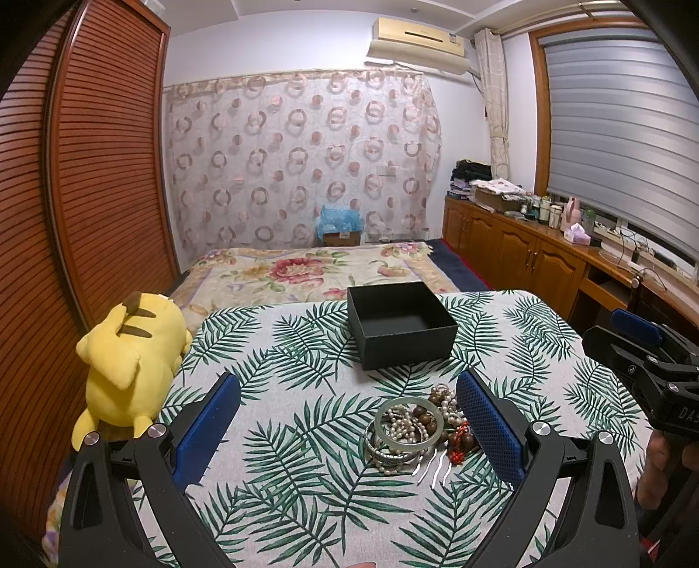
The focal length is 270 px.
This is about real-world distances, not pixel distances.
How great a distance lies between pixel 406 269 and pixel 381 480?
1190mm

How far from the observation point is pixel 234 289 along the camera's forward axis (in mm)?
1110

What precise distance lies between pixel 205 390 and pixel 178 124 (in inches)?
90.40

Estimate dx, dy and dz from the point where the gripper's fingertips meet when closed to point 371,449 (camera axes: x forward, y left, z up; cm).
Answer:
(9.9, -2.2, -11.2)

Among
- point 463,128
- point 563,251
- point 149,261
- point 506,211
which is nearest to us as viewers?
point 149,261

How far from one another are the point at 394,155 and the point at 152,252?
1903 millimetres

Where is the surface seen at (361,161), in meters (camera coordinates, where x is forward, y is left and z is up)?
(2.009, -0.103, 1.117)

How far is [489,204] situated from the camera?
1.708 m

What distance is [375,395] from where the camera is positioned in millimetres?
306

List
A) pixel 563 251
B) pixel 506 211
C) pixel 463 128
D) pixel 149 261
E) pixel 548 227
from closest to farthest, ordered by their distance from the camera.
pixel 149 261
pixel 563 251
pixel 548 227
pixel 506 211
pixel 463 128

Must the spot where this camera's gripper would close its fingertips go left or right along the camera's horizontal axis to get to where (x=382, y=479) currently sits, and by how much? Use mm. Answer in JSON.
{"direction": "right", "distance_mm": 31}

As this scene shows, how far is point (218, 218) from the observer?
1985mm

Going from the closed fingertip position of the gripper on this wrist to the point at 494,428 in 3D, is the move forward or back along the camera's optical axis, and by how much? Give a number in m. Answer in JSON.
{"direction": "back", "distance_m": 0.057}

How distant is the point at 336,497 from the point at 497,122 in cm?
252.0

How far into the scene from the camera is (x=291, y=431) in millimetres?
259

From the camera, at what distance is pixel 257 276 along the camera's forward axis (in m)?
1.238

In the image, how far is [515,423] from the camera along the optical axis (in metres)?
0.068

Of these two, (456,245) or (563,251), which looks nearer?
(563,251)

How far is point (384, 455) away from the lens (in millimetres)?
220

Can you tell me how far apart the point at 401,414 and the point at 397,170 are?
7.143 feet

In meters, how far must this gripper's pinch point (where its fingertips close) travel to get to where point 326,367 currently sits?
0.227

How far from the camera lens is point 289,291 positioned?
44.09 inches

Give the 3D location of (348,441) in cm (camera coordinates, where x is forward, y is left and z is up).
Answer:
(25.2, 0.1, -14.9)

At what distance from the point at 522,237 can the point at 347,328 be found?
153.0cm

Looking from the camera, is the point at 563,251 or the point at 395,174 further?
the point at 395,174

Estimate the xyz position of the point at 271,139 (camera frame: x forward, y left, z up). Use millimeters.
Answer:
(1788, 612, 1240)

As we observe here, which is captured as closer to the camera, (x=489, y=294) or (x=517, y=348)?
(x=517, y=348)
